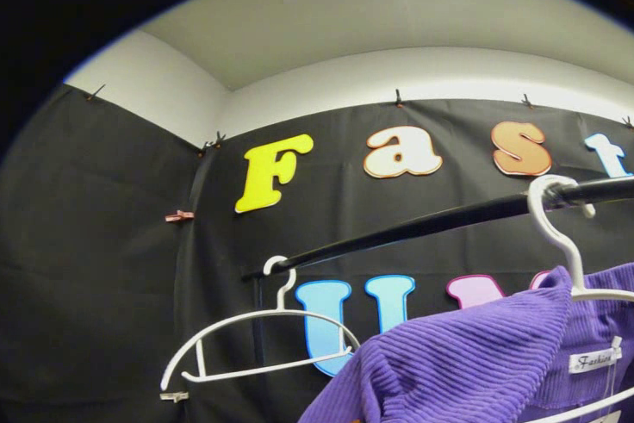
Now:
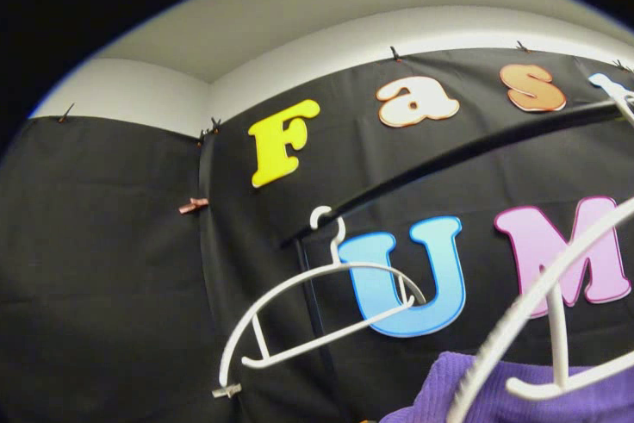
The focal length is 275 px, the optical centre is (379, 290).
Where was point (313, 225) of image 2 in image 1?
[266, 271]
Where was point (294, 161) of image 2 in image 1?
[277, 195]
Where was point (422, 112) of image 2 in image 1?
[404, 165]
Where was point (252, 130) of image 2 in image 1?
[249, 154]
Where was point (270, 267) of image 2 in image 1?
[233, 292]
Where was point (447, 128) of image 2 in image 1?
[423, 185]
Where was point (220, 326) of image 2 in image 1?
[180, 336]
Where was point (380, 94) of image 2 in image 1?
[371, 140]
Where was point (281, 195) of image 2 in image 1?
[257, 225]
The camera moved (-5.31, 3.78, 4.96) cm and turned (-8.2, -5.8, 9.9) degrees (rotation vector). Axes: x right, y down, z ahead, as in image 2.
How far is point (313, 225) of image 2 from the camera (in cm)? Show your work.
Same point in image 1: (266, 271)
Lens distortion: too large to triangulate
Depth: about 34.6 cm
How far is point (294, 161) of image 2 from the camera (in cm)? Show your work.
Same point in image 1: (277, 195)
Lens distortion: too large to triangulate
Depth: about 70.6 cm
